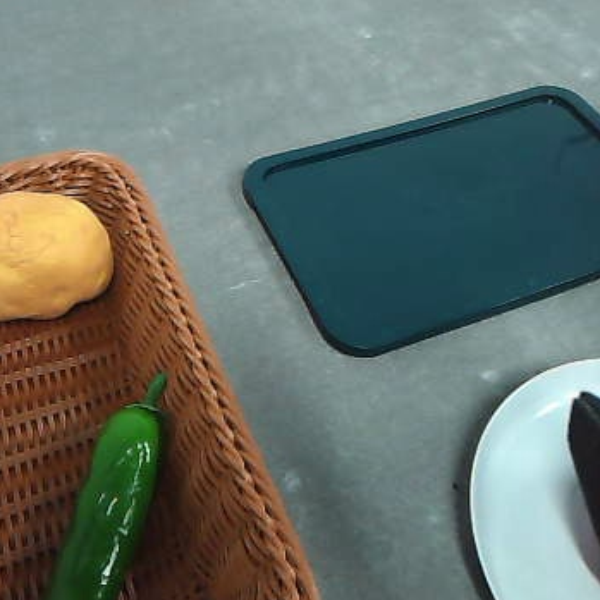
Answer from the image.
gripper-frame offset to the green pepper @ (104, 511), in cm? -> left 8; down 15; forward 16
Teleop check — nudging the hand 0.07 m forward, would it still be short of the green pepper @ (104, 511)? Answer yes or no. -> yes
